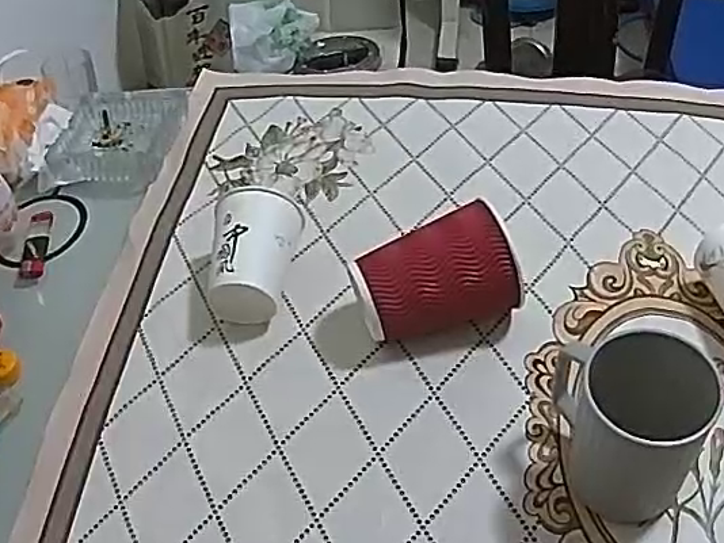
[request] Turn this photo 90° to the right: does the white paper cup at (256, 225) end up above or below the red ribbed paper cup at (452, 274)?
[reply] Above
[request] To crop this photo so the white paper cup at (256, 225) stays in but the red ribbed paper cup at (452, 274) is cut off, which side should I trim from, right or left?
[reply] Right
